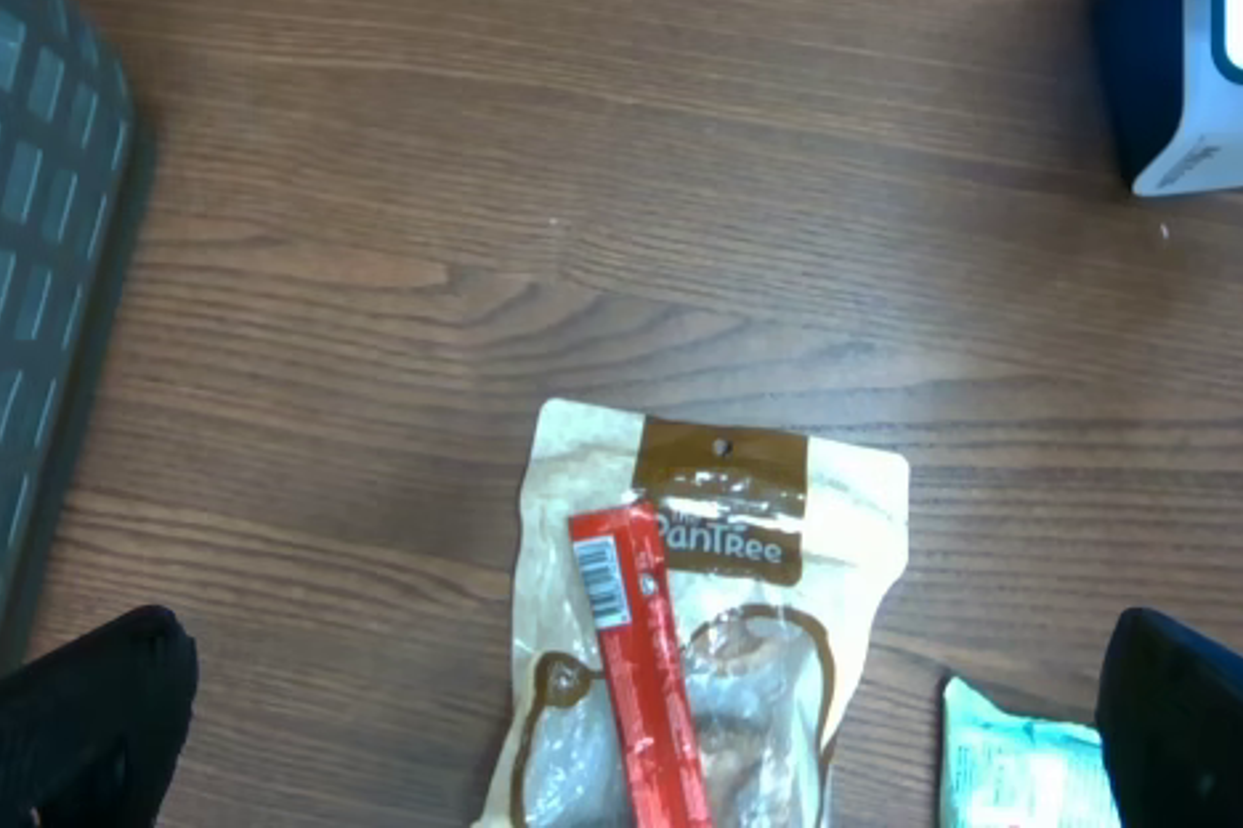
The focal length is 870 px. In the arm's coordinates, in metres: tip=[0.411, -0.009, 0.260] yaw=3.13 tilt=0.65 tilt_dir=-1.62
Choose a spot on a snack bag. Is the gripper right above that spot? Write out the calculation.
Snack bag: at (782, 505)
Going straight down, the gripper lands at: (613, 565)
Gap right in the picture ≈ 0.067 m
Gap up in the picture ≈ 0.023 m
Picture right, in the arm's axes = (cos(yaw), sin(yaw)) = (cos(3.13), sin(3.13)) = (-1.000, 0.012)
Picture up, in the arm's axes = (-sin(yaw), cos(yaw)) = (-0.012, -1.000)
Move = gap right × picture right + gap up × picture up = 0.067 × (-1.000, 0.012) + 0.023 × (-0.012, -1.000) = (-0.067, -0.022) m
New position = tip + move = (0.411, -0.009) + (-0.067, -0.022) = (0.344, -0.031) m
Distance to move = √((-0.067)² + (-0.022)²) = 0.071 m
Lined up (within 0.02 m)? 0.071 ≥ 0.02, so no
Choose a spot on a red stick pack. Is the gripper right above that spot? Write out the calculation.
Red stick pack: at (617, 537)
Going straight down, the gripper lands at: (613, 565)
Gap right in the picture ≈ 0.002 m
Gap up in the picture ≈ 0.010 m
Picture right, in the arm's axes = (cos(yaw), sin(yaw)) = (cos(3.13), sin(3.13)) = (-1.000, 0.012)
Picture up, in the arm's axes = (-sin(yaw), cos(yaw)) = (-0.012, -1.000)
Move = gap right × picture right + gap up × picture up = 0.002 × (-1.000, 0.012) + 0.010 × (-0.012, -1.000) = (-0.002, -0.010) m
New position = tip + move = (0.411, -0.009) + (-0.002, -0.010) = (0.409, -0.019) m
Distance to move = √((-0.002)² + (-0.010)²) = 0.010 m
Lined up (within 0.02 m)? 0.010 < 0.02, so yes
